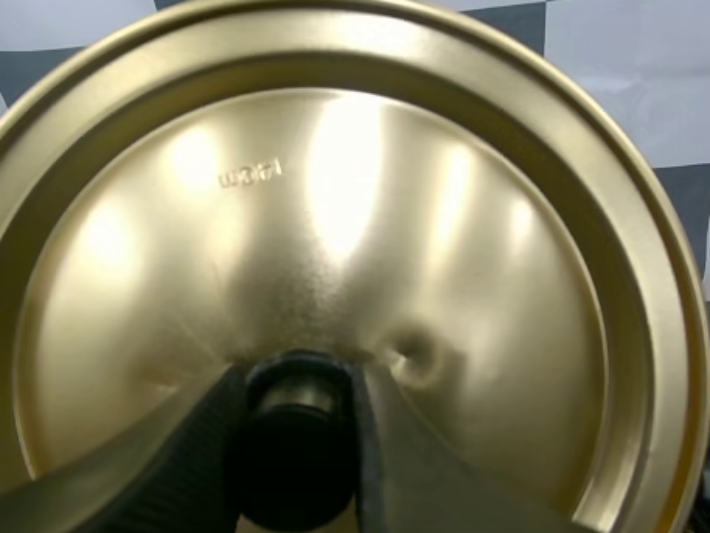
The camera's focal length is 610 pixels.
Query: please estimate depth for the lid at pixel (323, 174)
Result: 145 millimetres
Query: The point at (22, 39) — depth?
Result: 462 millimetres
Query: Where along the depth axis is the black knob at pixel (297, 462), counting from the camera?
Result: 112 millimetres
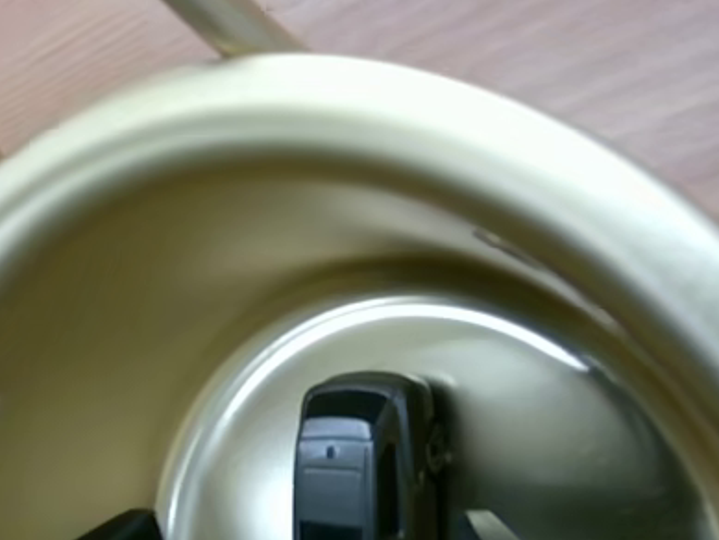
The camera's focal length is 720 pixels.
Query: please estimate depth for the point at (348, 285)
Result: 146 millimetres
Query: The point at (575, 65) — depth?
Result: 142 millimetres
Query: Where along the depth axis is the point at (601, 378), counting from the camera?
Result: 128 millimetres
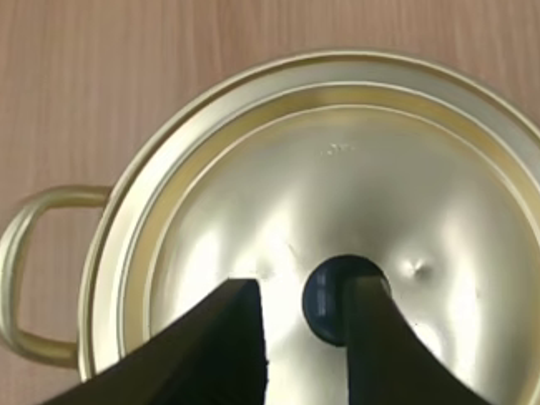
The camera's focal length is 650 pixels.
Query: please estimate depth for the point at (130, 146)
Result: 302 millimetres
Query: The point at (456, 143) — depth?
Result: 223 millimetres
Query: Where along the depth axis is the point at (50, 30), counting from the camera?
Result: 318 millimetres
